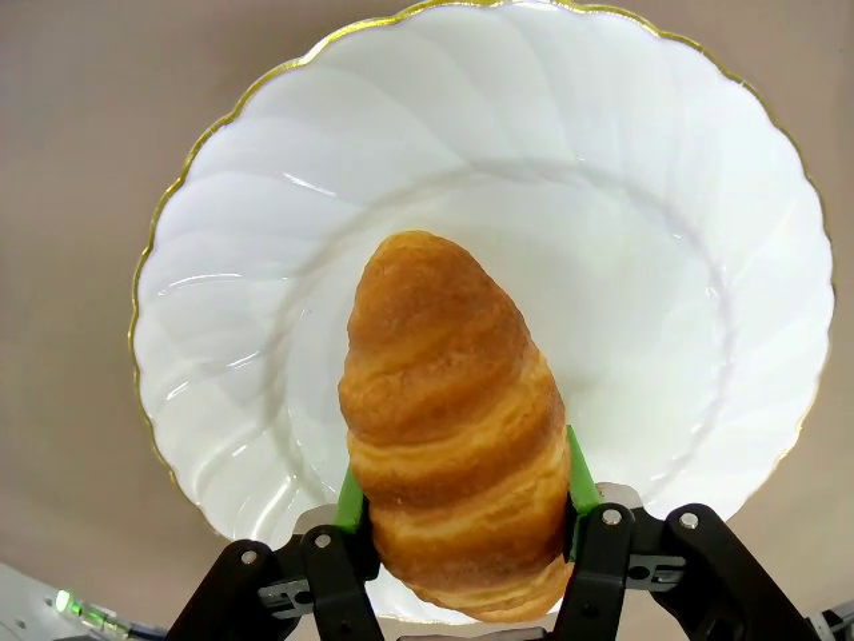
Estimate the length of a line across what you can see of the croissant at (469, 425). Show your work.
Actual size ~ 5.4 cm
Edge pixels: (347, 445), (565, 410)
Size in the image = sqrt((565 - 347)**2 + (445 - 410)**2) = 221 px
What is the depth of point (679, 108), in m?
0.094
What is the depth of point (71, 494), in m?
0.174
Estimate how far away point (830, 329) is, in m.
0.139
